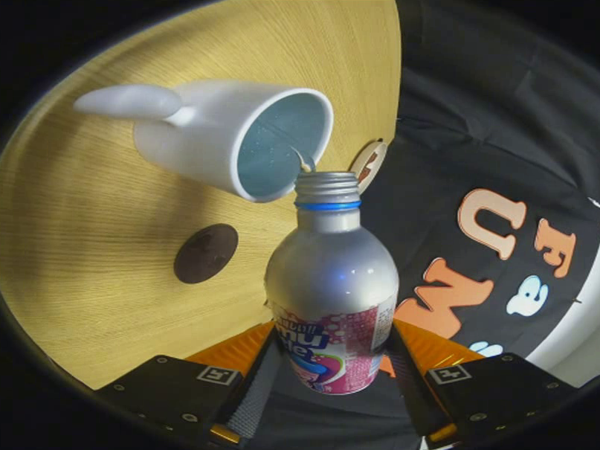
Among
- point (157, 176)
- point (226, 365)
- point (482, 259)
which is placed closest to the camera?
point (226, 365)

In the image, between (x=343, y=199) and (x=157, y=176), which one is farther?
(x=157, y=176)

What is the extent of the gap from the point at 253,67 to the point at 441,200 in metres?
0.757

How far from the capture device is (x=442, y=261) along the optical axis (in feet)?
2.280

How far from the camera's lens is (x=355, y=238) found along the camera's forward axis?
0.339ft

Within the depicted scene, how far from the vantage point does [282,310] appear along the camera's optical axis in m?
0.106

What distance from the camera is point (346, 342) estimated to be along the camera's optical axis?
0.100 metres

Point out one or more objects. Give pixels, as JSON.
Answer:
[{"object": "table", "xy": [92, 272]}]

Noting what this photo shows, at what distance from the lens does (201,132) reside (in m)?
0.093

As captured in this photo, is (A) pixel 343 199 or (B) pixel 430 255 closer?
(A) pixel 343 199

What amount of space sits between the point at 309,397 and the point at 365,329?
96.4cm

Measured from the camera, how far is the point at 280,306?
10.6cm

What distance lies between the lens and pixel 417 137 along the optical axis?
0.750 metres

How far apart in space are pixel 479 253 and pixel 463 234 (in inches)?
4.01

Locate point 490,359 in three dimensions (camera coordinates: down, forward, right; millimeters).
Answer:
(66, 60, 78)

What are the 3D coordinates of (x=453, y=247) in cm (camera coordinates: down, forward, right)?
(8.5, 68.4, 51.2)

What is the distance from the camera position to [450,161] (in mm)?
704

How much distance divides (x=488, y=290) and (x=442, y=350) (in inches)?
32.36
